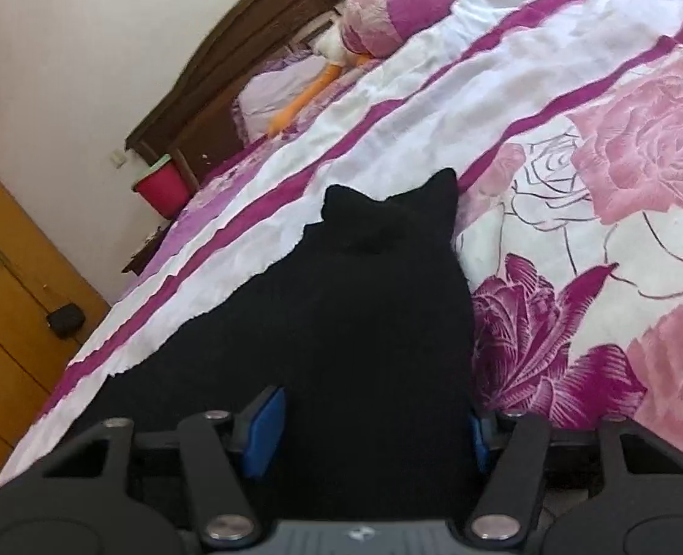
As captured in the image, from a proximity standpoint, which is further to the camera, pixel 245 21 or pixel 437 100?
pixel 245 21

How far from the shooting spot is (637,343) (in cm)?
9.7

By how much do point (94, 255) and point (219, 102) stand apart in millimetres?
1284

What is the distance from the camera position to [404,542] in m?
0.053

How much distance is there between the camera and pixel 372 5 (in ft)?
3.001

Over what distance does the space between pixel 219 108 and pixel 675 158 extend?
2.066 meters

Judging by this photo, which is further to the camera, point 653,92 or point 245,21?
point 245,21

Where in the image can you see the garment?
[375, 307]

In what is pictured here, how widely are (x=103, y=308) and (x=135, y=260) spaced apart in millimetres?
808

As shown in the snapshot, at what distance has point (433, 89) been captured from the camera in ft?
1.198

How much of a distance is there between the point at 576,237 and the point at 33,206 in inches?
118.00

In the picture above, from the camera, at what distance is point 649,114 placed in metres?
0.155

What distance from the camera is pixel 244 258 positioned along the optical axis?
1.329ft

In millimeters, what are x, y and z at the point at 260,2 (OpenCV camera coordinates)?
(-375, -1230, 1758)

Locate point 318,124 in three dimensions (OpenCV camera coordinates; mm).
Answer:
(-38, -242, 693)

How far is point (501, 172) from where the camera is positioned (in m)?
0.204

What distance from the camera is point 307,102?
4.725 ft

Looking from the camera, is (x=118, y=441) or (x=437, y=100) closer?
(x=118, y=441)
